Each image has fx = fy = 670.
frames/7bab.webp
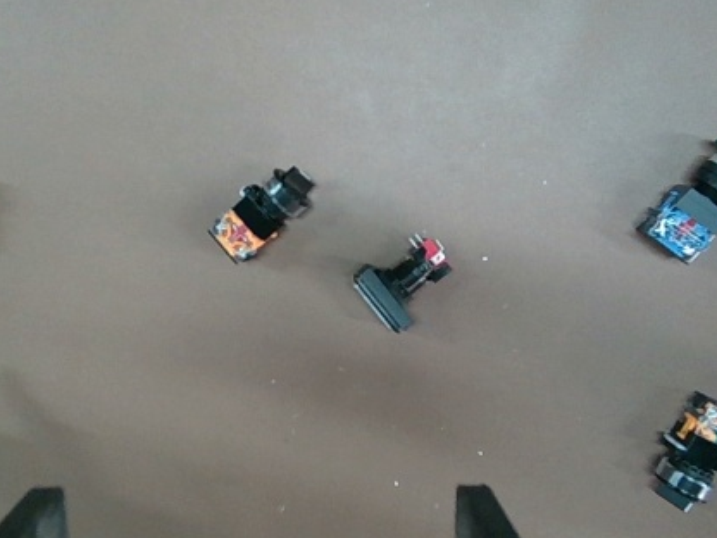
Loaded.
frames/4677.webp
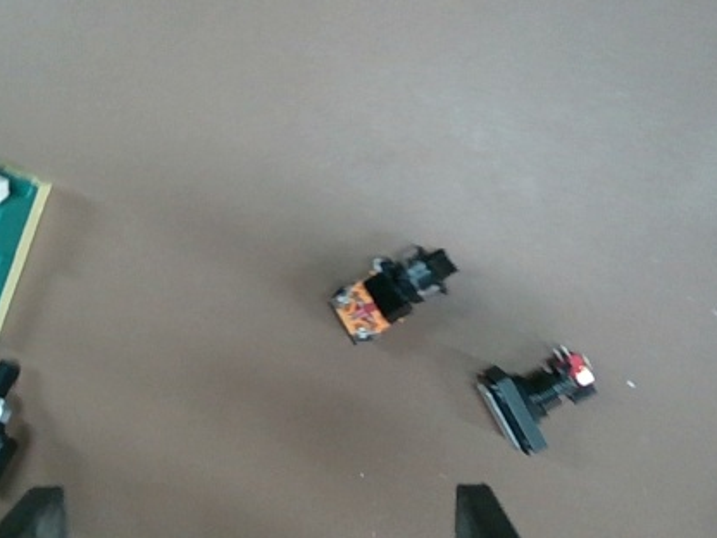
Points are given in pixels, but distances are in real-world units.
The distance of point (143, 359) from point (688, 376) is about 356 mm.
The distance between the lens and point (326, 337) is 446 mm.
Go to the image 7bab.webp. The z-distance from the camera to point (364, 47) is 466 mm.
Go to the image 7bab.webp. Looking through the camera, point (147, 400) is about 522 mm away.
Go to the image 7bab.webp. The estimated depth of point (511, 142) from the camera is 468 mm.
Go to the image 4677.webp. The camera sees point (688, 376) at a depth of 430 mm.
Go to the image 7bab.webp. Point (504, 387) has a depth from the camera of 495 mm.
